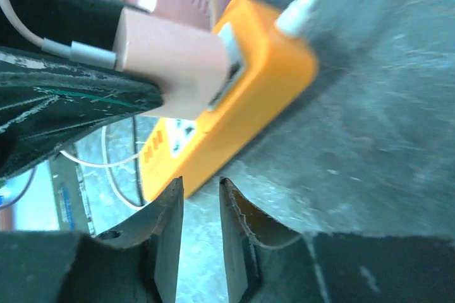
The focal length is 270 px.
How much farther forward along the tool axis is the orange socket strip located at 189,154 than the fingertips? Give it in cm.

2.2

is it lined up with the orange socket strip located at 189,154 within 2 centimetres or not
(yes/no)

Yes

